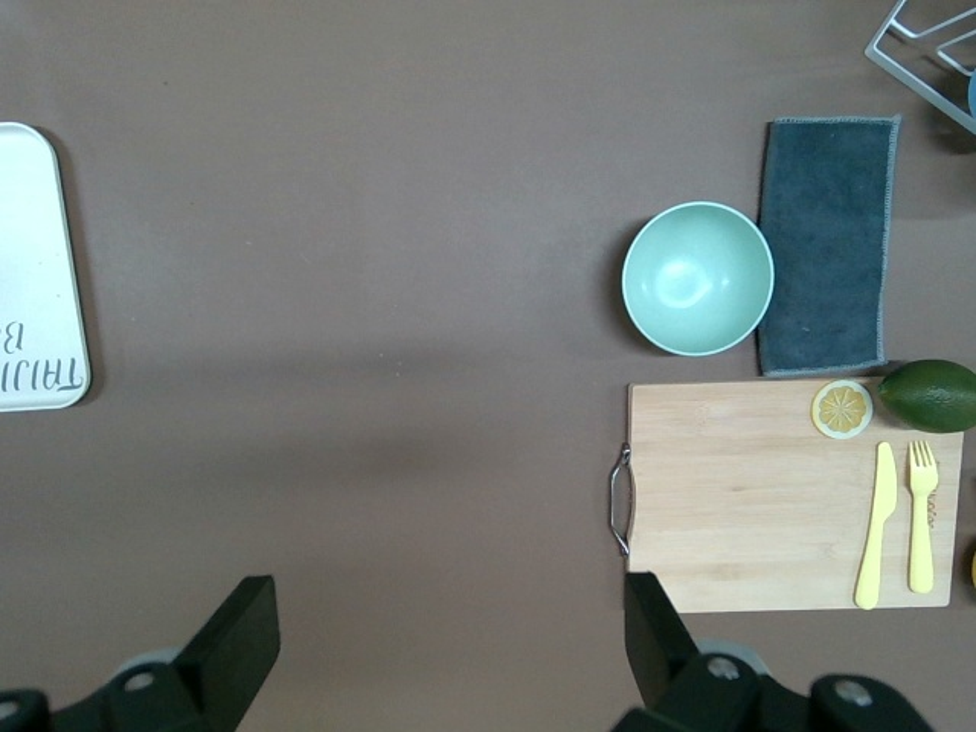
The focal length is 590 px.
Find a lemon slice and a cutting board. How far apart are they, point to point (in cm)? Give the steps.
Lemon slice: at (842, 410), depth ≈ 56.8 cm
Cutting board: at (751, 507), depth ≈ 58.3 cm
Difference in the image plane ≈ 12.7 cm
Depth difference = 58.3 - 56.8 = 1.5 cm
Distance = √(difference in the image plane² + depth difference²) = √(12.7² + 1.5²) = 12.8 cm
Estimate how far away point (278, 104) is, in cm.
54.2
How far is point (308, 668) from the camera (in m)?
0.615
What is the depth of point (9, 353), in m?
0.569
